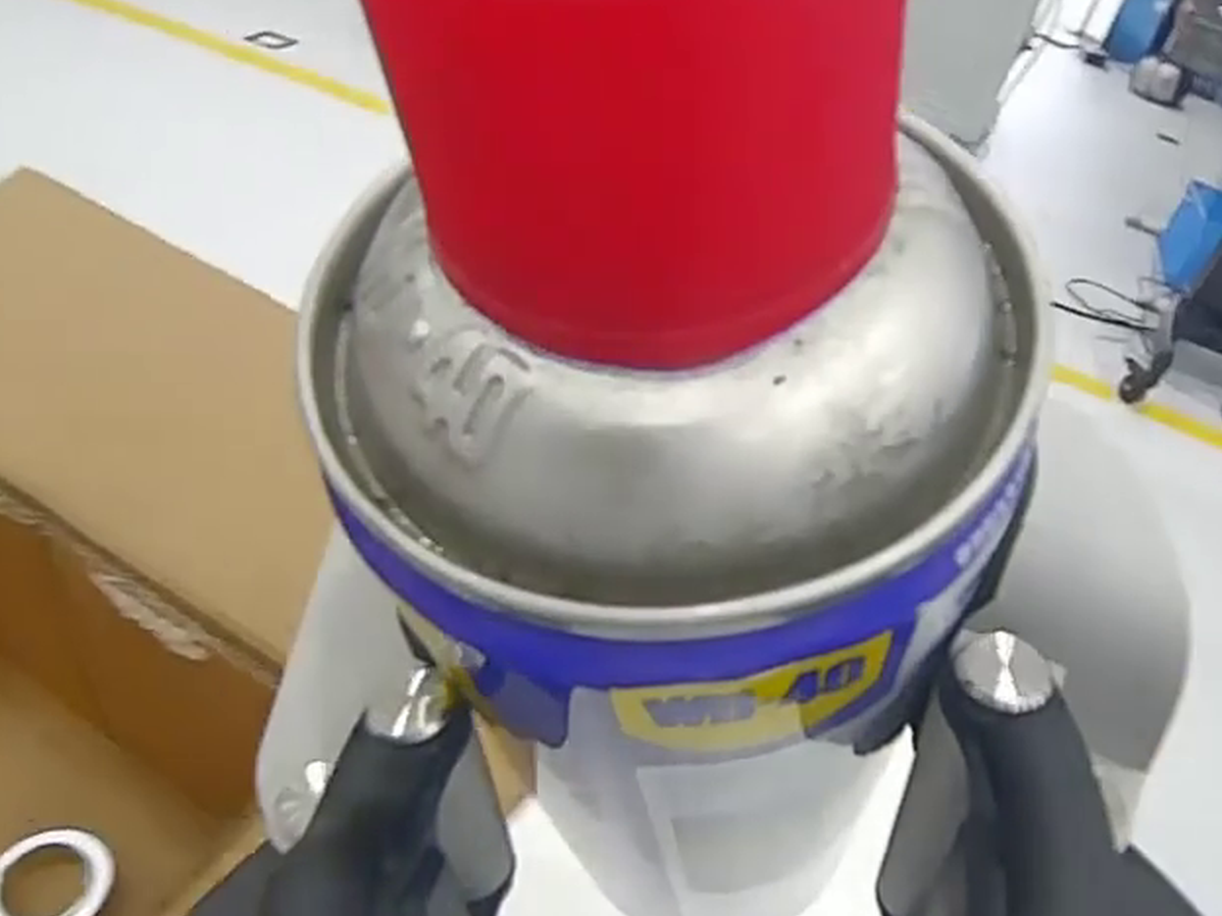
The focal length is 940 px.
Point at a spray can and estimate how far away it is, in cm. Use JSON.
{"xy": [673, 367], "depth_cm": 6.9}
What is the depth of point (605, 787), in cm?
9.7
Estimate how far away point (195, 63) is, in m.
2.457
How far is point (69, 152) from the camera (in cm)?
200.7
